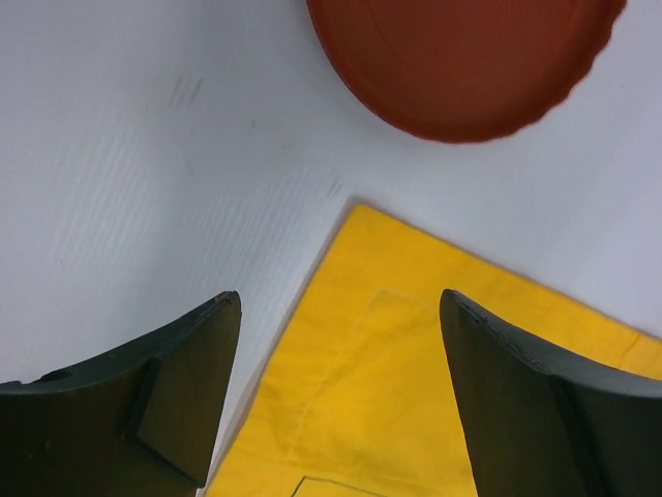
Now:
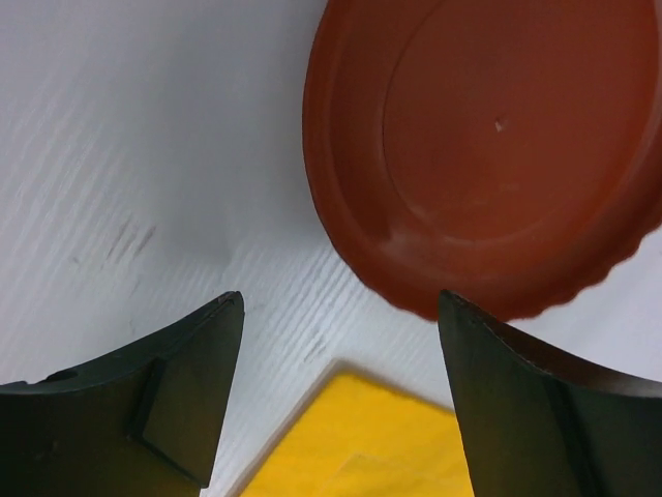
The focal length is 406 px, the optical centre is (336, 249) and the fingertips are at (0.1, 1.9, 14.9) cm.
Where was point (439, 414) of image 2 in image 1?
[446, 246]
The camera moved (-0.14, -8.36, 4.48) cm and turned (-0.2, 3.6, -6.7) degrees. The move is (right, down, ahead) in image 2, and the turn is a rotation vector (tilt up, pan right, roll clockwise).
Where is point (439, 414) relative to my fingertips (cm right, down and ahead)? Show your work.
In image 1: (446, 246)
Lens distortion: small
Without the rotation = (446, 246) rotated by (0.2, -3.6, 6.7) degrees = (419, 256)
Shift in y = 256 - 414 = -158 px
Pixels from centre = 256 - 249 = 7 px
Depth = (focal length × move down - pixels from centre × move ahead) / shift = (406 × (-8.36) - 7 × 4.48) / (-158) = (-3394.16 - 31.36) / (-158) = -3425.52 / (-158) = 21.7 cm
Right of the camera = (x - centre x) × depth / focal length = (439 - 336) × 21.7 / 406 = 5.5 cm
Down from the camera = (y - centre y) × depth / focal length = (414 - 249) × 21.7 / 406 = 8.8 cm
From the fingertips = (right, down, depth) - fingertips = (5.5, 8.8, 21.7) - (0.1, 1.9, 14.9) = (5.4, 6.9, 6.8) cm
Between the fingers? no
